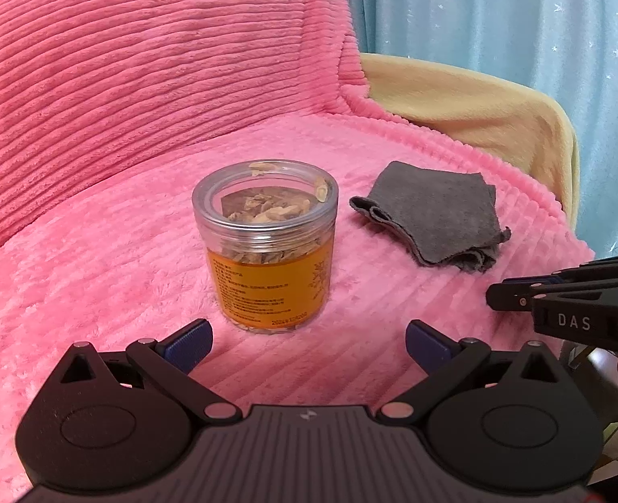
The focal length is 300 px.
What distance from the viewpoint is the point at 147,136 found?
0.406m

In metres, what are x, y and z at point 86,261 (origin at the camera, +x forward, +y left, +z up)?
(0.224, 0.193, -0.007)

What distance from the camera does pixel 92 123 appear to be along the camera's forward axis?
0.334 m

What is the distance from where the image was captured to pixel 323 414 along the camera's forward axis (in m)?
0.062

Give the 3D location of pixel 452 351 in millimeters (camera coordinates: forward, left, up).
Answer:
(100, -50, -35)

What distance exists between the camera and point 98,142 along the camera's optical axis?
1.155 feet

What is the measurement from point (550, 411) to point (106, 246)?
30.6cm

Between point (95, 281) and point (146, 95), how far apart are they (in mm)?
312

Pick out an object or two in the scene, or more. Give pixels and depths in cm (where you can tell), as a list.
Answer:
- backrest (148, 90): 37.9 cm
- clear plastic jar (269, 251)
- pink blanket (108, 271): 21.8 cm

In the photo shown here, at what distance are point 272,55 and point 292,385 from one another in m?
0.516

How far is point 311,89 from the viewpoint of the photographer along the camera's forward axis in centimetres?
53.3

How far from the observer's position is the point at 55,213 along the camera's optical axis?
297 millimetres

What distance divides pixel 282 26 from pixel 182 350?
543 mm

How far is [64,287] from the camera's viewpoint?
202 millimetres

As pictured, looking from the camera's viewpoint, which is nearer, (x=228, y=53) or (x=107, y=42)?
(x=107, y=42)

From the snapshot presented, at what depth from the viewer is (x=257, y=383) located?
6.38 inches

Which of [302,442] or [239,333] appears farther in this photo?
[239,333]

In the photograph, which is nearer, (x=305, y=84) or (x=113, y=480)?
(x=113, y=480)
